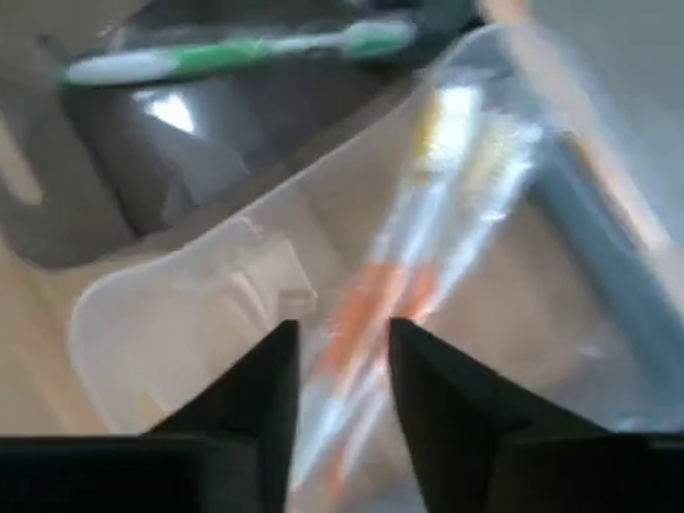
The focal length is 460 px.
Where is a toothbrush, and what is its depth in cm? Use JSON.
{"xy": [372, 37], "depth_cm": 21.0}
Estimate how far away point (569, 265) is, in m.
0.211
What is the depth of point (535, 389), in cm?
21.4
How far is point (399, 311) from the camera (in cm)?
18.0
